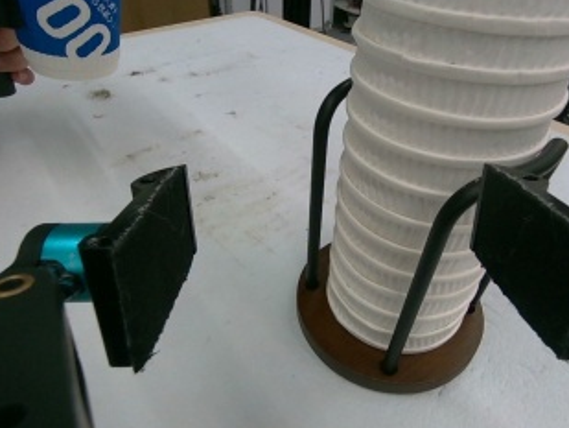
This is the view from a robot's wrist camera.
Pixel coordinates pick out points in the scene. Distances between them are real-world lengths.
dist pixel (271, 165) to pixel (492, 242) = 26.6 cm
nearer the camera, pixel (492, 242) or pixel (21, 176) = Pixel (492, 242)
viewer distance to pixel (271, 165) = 35.1 cm
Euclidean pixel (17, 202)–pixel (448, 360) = 31.9 cm
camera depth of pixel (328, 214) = 30.1 cm
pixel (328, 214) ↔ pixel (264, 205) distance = 5.0 cm
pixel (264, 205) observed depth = 31.0 cm
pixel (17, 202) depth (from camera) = 31.2 cm
